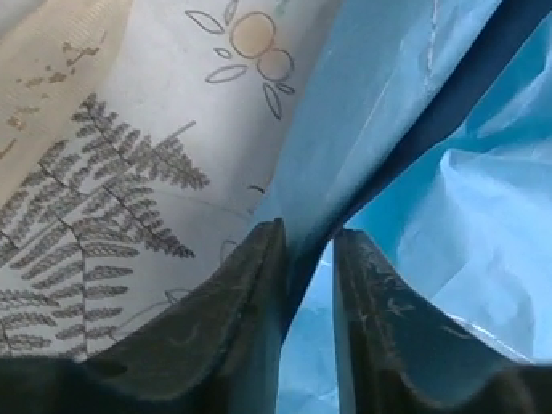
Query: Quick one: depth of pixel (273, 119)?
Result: Maybe 18.5cm.
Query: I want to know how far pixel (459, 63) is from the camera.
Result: Looks like 14.5cm.
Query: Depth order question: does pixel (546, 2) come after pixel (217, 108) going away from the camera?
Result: no
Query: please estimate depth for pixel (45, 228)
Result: The camera is 17.4cm from pixel (45, 228).
